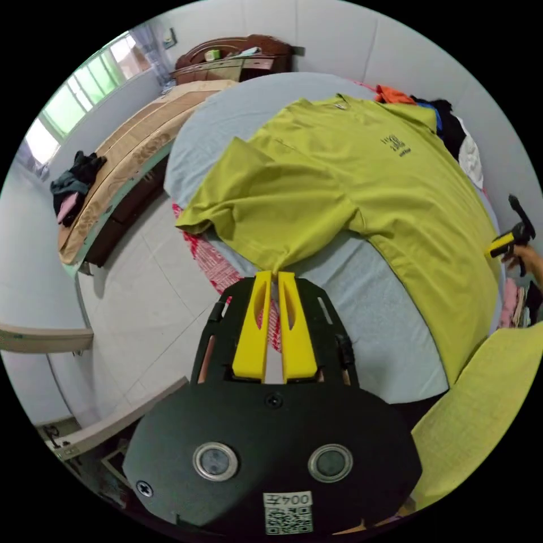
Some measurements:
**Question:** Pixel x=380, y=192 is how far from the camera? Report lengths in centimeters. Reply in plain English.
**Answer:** Somewhere near 21.1 cm.

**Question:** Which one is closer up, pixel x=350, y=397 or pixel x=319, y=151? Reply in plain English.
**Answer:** Pixel x=350, y=397, by the look of it.

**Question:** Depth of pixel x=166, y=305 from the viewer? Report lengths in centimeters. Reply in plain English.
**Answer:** The camera is 106.0 cm from pixel x=166, y=305.

